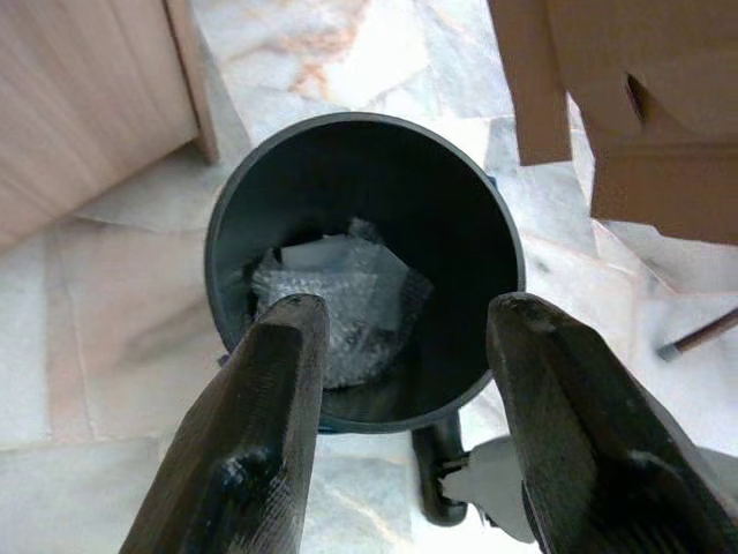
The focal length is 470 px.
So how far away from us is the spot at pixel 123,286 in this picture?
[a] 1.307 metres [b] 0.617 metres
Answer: [b]
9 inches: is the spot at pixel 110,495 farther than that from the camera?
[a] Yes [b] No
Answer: [a]
